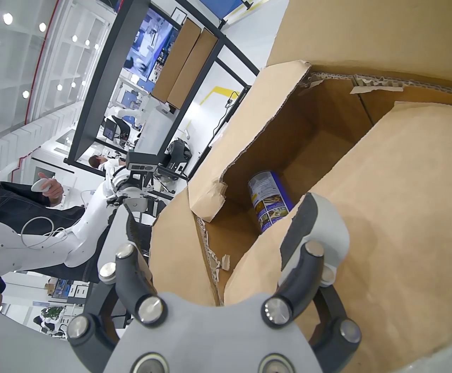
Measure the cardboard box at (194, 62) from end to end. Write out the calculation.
Real size ≈ 29.9 cm
Edge pixels: (172, 104), (211, 33)
Size in pixels = √((211 − 172)² + (104 − 33)²) = 81 px
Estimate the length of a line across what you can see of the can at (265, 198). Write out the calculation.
Real size ≈ 6.1 cm
Edge pixels: (253, 206), (284, 189)
Size in pixels = √((284 − 253)² + (206 − 189)²) = 35 px
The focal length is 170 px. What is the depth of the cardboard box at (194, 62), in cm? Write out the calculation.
Distance = focal length × real size / size in pixels = 170 × 29.9 / 81 = 62.8 cm
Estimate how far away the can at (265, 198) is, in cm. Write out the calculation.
Distance = focal length × real size / size in pixels = 170 × 6.1 / 35 = 29.6 cm
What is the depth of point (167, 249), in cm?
26.8
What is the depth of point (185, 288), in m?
0.201
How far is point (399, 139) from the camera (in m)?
0.100
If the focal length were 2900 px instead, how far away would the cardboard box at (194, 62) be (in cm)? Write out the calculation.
Distance = focal length × real size / size in pixels = 2900 × 29.9 / 81 = 1070.5 cm
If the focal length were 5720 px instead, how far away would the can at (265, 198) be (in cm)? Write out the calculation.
Distance = focal length × real size / size in pixels = 5720 × 6.1 / 35 = 996.9 cm
